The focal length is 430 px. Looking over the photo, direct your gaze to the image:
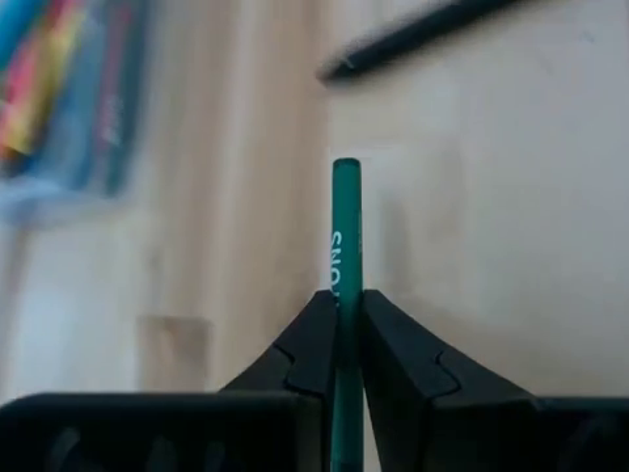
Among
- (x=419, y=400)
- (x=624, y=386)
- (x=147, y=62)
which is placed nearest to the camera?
(x=419, y=400)

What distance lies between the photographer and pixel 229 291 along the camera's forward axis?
0.151 m

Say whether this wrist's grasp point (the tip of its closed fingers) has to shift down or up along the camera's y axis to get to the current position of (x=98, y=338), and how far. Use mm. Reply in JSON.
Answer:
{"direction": "down", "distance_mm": 24}

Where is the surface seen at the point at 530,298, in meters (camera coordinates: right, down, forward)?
(0.054, 0.016, 0.106)

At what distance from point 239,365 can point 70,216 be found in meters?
0.125

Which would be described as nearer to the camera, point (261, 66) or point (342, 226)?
point (342, 226)

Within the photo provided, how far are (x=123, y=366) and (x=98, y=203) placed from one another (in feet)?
0.254

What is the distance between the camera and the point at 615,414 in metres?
0.035

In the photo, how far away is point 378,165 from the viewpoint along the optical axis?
13.4 cm

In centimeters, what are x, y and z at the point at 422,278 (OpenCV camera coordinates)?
(3.0, 1.2, 12.0)

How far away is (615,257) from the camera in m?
0.099

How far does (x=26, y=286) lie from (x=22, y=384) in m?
0.048

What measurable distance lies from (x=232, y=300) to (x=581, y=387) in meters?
0.105

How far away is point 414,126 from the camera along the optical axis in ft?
0.428

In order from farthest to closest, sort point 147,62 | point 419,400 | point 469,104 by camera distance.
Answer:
point 147,62 > point 469,104 > point 419,400

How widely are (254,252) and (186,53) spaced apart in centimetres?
10.3

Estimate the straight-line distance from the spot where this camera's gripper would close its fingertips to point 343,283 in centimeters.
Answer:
1.3

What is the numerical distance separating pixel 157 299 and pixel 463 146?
124 mm

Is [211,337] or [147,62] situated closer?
[211,337]

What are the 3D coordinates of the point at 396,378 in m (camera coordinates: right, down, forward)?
(0.013, 0.023, 0.070)

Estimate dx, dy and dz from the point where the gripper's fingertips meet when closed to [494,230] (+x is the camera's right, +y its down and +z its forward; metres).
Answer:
(0.039, -0.022, 0.004)

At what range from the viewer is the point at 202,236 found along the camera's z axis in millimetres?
162

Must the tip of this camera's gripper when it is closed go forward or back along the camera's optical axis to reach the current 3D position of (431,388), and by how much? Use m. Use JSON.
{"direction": "back", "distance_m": 0.049}

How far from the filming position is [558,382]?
9.9 centimetres

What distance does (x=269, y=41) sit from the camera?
0.548 ft

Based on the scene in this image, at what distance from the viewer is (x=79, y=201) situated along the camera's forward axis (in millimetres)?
201

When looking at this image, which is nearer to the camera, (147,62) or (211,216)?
(211,216)
